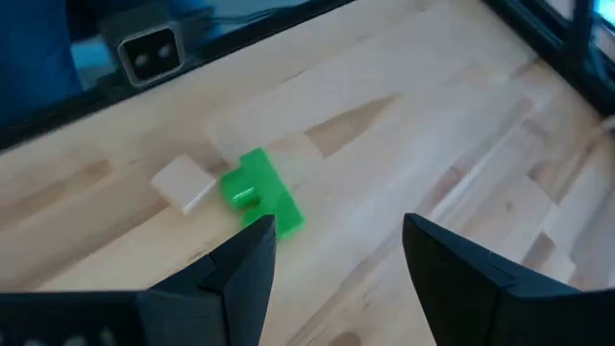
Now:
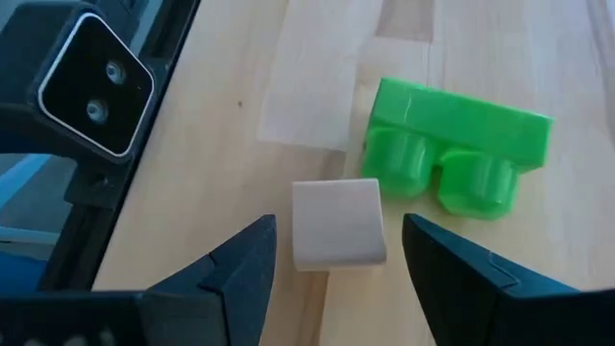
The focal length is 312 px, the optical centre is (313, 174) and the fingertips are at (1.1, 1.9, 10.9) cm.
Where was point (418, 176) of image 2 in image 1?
[235, 200]
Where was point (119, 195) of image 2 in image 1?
[118, 98]
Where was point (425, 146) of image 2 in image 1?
[251, 191]
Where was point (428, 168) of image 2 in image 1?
[246, 200]
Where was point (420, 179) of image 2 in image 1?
[235, 202]
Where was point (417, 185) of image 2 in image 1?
[233, 203]
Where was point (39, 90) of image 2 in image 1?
[123, 41]
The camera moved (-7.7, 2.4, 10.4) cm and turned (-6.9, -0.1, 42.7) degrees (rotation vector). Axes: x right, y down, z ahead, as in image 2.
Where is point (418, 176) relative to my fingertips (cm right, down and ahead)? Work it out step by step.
In image 1: (235, 200)
Lens distortion: small
Without the rotation = (235, 200) rotated by (6.9, 0.1, -42.7) degrees = (261, 211)
Disparity in x = 261 - 418 = -157 px
Pixels from centre = 261 - 313 = -52 px
Depth = (focal length * move right - pixels from centre * move ahead) / disparity = (312 * (-7.7) - (-52) * 10.4) / (-157) = (-2402.4 - (-540.8)) / (-157) = -1861.6 / (-157) = 11.9 cm
Right of the camera = (x - centre x) * depth / focal length = (418 - 313) * 11.9 / 312 = 4.0 cm
Down from the camera = (y - centre y) * depth / focal length = (176 - 174) * 11.9 / 312 = 0.1 cm
From the fingertips = (right, down, depth) - fingertips = (4.0, 0.1, 11.9) - (1.1, 1.9, 10.9) = (2.9, -1.8, 1.0) cm
Between the fingers? maybe
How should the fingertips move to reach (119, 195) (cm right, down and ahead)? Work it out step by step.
In image 1: (118, 98)
Lens distortion: small, but the parallax is too slight for a reliable depth
Depth by eye: about 13.7 cm
Right of the camera = (x - centre x) * depth / focal length = (119 - 313) * 13.7 / 312 = -8.5 cm
Down from the camera = (y - centre y) * depth / focal length = (195 - 174) * 13.7 / 312 = 0.9 cm
From the fingertips = (right, down, depth) - fingertips = (-8.5, 0.9, 13.7) - (1.1, 1.9, 10.9) = (-9.6, -1.0, 2.8) cm
Between the fingers? no
